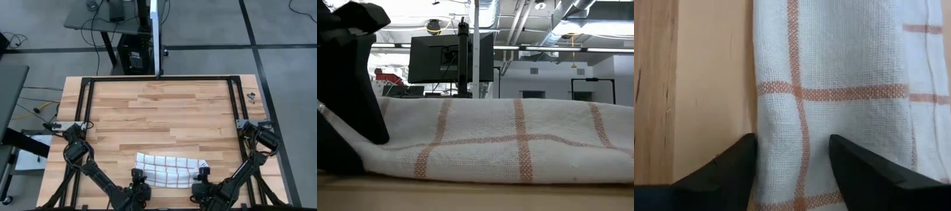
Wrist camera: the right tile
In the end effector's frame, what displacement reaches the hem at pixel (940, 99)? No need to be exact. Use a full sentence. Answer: My fingers reach the hem at pixel (940, 99) once I move 10 cm right, 2 cm up and 3 cm forward.
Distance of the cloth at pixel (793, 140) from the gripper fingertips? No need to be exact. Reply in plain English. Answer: Straight-line range from the fingertips to the cloth at pixel (793, 140): 1 cm.
